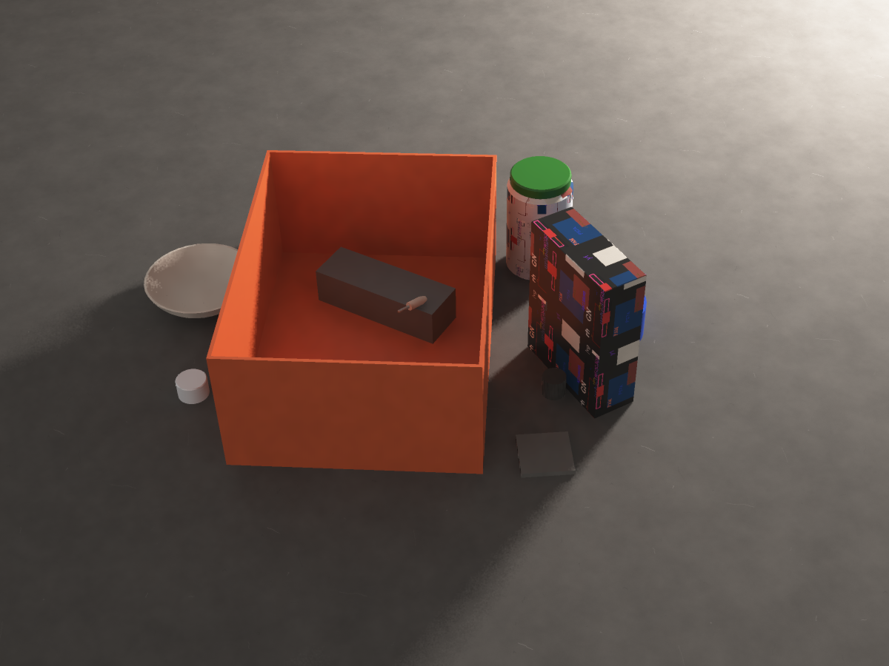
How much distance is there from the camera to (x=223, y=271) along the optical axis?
70.86 inches

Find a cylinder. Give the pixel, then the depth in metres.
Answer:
(192, 386), 1.612 metres

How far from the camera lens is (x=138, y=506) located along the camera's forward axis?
1504 mm

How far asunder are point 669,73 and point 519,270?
23.29 inches

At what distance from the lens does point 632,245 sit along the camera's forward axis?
1.841 m

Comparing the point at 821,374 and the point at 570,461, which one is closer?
the point at 570,461

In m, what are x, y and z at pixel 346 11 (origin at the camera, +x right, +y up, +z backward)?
(-0.175, 0.572, -2.355)

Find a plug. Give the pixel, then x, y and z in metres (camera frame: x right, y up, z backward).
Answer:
[414,303], at (-0.038, 0.037, -1.660)

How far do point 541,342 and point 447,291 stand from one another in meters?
0.140

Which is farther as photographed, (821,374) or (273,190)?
(273,190)

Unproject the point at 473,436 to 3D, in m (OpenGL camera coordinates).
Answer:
(0.032, -0.117, -1.490)

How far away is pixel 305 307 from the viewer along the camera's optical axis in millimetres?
1751

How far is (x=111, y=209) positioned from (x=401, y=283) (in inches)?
19.57

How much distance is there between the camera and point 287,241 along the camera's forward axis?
182.6 centimetres

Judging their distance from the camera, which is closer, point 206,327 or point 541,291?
point 541,291

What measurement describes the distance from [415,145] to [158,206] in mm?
400

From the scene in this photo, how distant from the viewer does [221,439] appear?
4.989 feet

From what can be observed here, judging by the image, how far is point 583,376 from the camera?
1.578 m

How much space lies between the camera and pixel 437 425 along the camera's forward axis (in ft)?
4.858
